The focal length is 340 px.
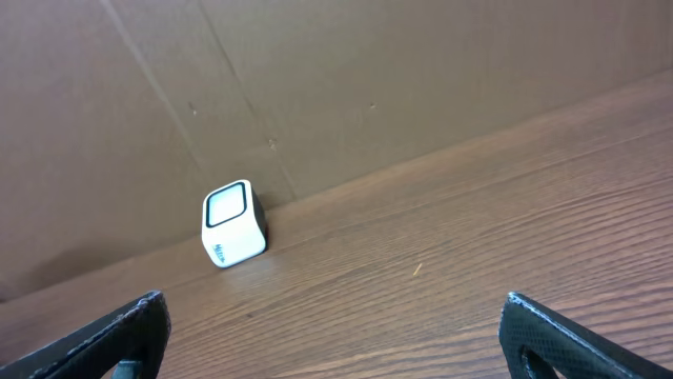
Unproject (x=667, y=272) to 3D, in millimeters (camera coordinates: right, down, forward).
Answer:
(260, 65, 264)

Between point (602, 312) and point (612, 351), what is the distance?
0.254 metres

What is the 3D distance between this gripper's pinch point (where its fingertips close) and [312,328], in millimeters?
284

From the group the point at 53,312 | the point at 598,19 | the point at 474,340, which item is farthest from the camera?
the point at 53,312

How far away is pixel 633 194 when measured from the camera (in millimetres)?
345

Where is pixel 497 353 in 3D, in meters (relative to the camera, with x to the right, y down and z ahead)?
(0.126, 0.126, 0.259)

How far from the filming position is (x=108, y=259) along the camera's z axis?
0.765 meters

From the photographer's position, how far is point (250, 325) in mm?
396

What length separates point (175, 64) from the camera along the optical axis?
57.5cm

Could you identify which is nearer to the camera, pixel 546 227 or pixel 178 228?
pixel 546 227

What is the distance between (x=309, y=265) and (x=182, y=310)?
19.8 cm

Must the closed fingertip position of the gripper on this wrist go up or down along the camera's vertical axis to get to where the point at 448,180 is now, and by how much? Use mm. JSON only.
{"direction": "up", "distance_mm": 46}

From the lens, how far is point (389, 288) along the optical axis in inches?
14.27

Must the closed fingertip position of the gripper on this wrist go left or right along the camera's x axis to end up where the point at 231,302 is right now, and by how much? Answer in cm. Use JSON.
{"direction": "left", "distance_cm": 13.5}

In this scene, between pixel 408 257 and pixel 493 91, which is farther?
pixel 493 91

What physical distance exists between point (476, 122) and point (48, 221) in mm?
895

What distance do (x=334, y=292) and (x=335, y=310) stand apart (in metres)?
0.027

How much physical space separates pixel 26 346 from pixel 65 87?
450 millimetres

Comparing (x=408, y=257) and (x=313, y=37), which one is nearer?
(x=408, y=257)

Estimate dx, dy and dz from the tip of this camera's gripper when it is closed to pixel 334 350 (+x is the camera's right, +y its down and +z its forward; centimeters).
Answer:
(0.2, 11.8, 22.5)

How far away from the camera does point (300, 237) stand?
535 mm

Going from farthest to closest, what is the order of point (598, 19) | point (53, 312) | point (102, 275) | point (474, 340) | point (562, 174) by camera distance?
point (102, 275)
point (53, 312)
point (598, 19)
point (562, 174)
point (474, 340)

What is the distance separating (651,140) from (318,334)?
1.493 ft

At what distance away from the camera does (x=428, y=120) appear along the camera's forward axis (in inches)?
23.37

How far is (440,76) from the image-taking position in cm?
56.2

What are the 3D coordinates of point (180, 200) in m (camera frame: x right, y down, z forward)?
(-0.310, 0.025, 0.689)

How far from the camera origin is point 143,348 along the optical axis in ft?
0.274
